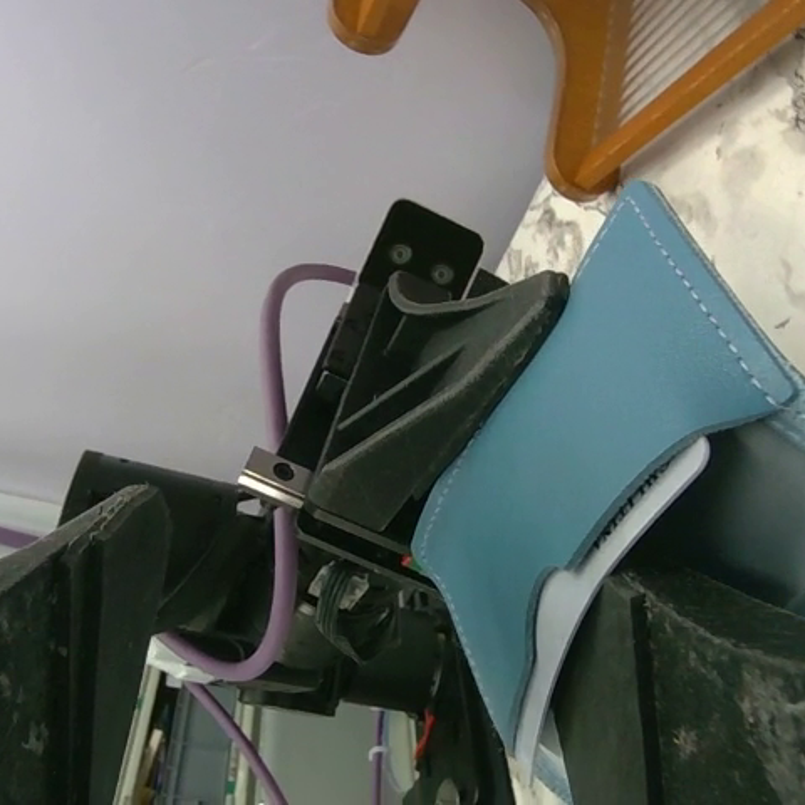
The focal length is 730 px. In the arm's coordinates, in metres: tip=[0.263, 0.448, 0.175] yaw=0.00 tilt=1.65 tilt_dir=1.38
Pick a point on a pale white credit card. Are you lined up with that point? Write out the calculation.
Pale white credit card: at (572, 586)
Spot straight below the gripper: (468, 534)
Error right in the picture ≈ 0.029 m
Error up in the picture ≈ -0.035 m
Picture right, in the arm's axes = (cos(yaw), sin(yaw)) = (cos(0.00), sin(0.00)) = (1.000, 0.000)
Picture up, in the arm's axes = (-sin(yaw), cos(yaw)) = (0.000, 1.000)
Move = error right × picture right + error up × picture up = 0.029 × (1.000, 0.000) + (-0.035) × (0.000, 1.000) = (0.029, -0.035) m
Goal = tip + move = (0.263, 0.448) + (0.029, -0.035) = (0.292, 0.413) m
Length of the move = √(0.029² + (-0.035)²) = 0.045 m
Lined up (within 0.02 m)? 0.045 ≥ 0.02, so no
